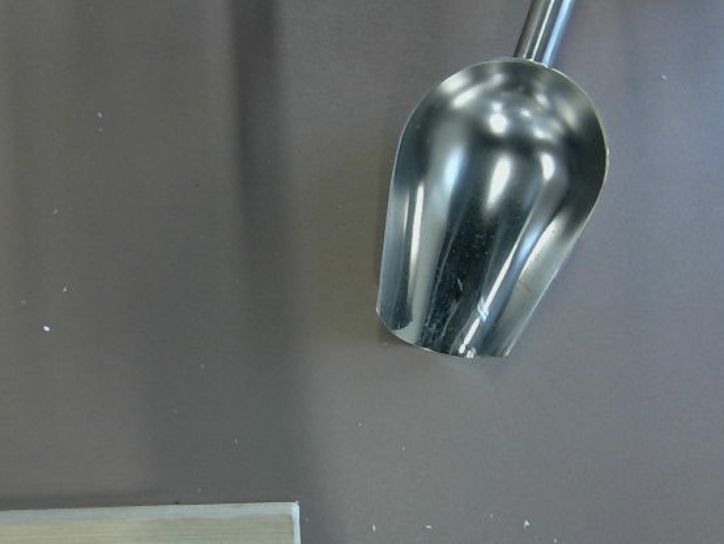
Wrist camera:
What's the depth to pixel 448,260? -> 303 mm.
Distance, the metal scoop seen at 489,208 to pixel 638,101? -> 106 mm.
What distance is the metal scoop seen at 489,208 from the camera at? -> 300 mm.
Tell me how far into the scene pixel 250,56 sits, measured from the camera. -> 325 mm.
